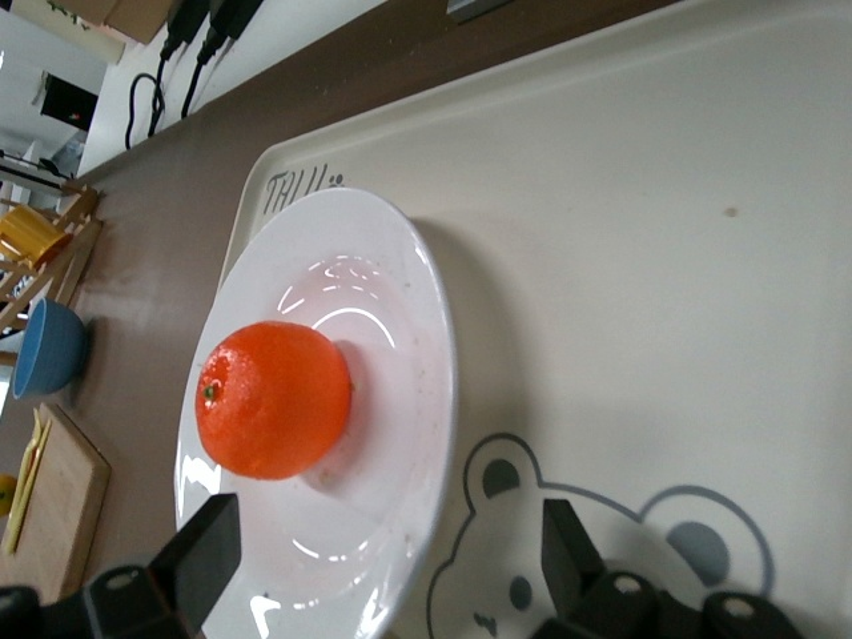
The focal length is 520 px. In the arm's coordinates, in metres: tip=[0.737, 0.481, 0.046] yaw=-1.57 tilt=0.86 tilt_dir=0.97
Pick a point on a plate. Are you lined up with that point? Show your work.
Plate: pixel (385, 334)
Going straight down, the gripper lands at: (422, 507)
Offset right in the image ~ -0.045 m
Offset up in the image ~ 0.076 m
Image right, in the arm's axes = (cos(yaw), sin(yaw)) = (cos(-1.57), sin(-1.57)) = (0.001, -1.000)
Image up, in the arm's axes = (-sin(yaw), cos(yaw)) = (1.000, 0.001)
Move = offset right * image right + offset up * image up = -0.045 * (0.001, -1.000) + 0.076 * (1.000, 0.001) = (0.076, 0.045) m
Goal = tip + move = (0.737, 0.481) + (0.076, 0.045) = (0.813, 0.526) m
Length of the move = sqrt(0.076**2 + 0.045**2) = 0.088 m
Lined up (within 0.02 m)? 0.088 >= 0.02, so no
